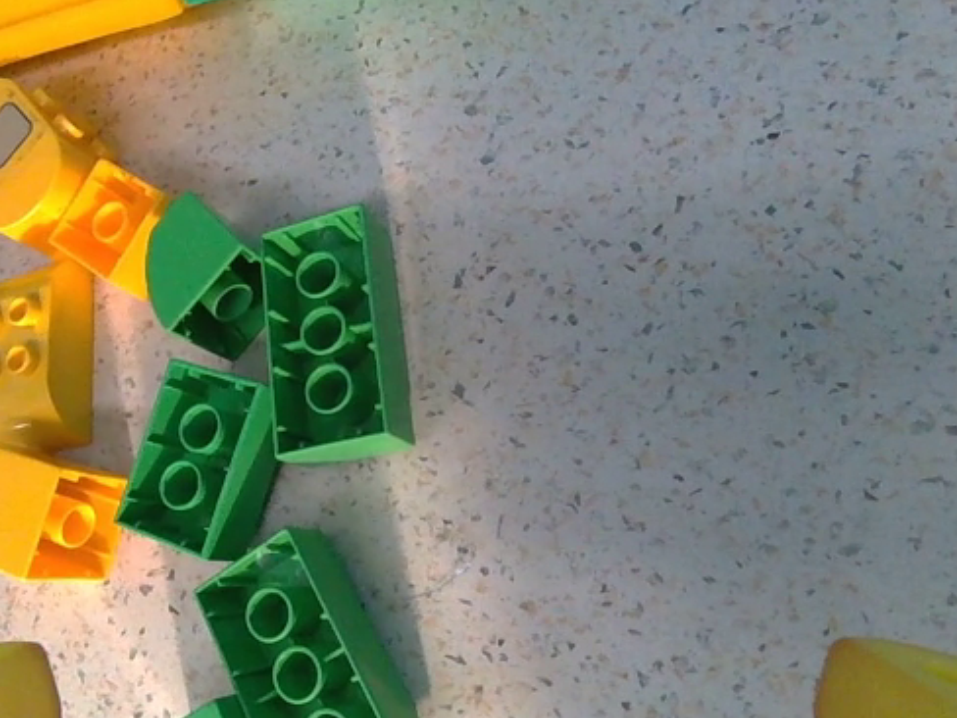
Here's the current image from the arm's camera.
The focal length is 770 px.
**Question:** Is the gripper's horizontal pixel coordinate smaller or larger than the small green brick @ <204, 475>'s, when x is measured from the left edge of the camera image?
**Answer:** larger

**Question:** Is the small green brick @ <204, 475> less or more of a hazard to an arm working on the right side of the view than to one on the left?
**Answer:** less

